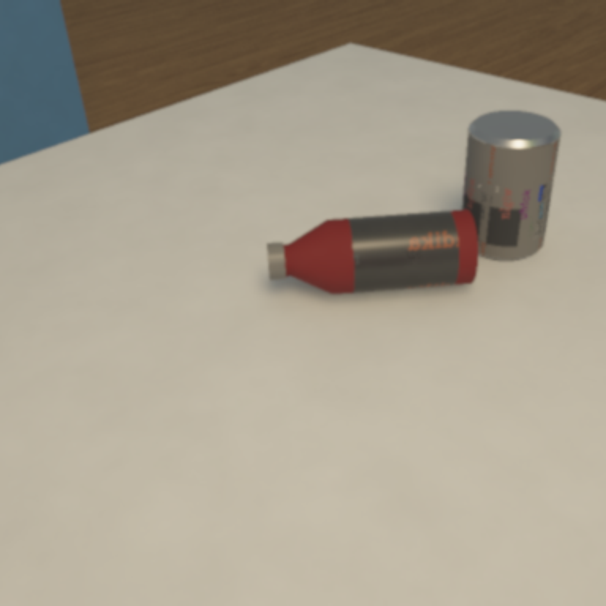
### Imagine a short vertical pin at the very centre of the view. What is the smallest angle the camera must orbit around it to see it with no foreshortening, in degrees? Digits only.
35

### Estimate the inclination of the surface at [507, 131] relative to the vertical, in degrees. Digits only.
89

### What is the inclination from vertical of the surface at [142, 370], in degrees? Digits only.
90

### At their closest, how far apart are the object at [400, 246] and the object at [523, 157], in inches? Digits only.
0.6

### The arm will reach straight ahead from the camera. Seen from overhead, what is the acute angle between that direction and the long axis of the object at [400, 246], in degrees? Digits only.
88

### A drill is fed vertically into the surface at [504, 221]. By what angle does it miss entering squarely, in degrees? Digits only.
90

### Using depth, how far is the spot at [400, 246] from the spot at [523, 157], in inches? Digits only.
4.8

